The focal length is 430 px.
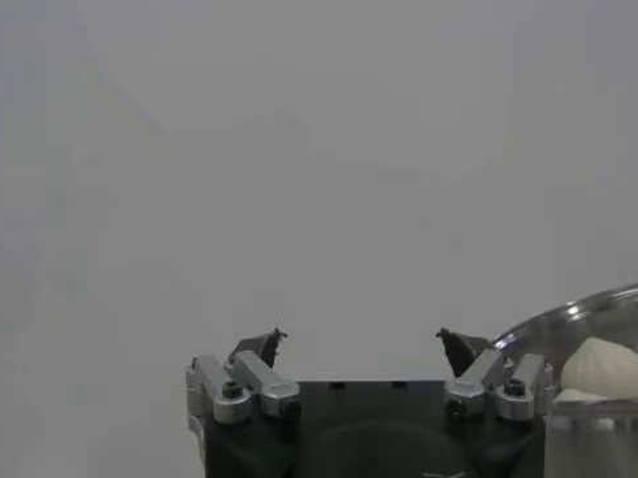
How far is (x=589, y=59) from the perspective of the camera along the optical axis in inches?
25.08

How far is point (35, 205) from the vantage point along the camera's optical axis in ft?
2.31

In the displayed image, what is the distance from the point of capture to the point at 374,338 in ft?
2.18

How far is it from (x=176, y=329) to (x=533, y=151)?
2.055 feet

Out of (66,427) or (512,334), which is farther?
(66,427)

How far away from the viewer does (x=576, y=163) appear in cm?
63.4

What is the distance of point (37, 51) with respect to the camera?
0.70 meters

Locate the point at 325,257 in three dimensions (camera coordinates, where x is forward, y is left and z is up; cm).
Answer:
(67.5, -1.1, -3.0)

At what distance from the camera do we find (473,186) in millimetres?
654

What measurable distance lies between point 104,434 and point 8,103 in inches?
21.80

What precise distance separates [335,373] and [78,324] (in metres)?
0.42

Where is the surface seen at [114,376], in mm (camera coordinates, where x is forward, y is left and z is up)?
(695, 326, -219)

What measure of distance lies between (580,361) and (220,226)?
0.52 meters

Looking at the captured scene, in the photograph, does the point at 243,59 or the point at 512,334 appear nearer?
the point at 512,334

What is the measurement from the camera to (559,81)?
2.108 feet

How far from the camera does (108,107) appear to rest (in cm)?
70.3

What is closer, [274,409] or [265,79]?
[274,409]

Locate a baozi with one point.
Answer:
(608, 368)
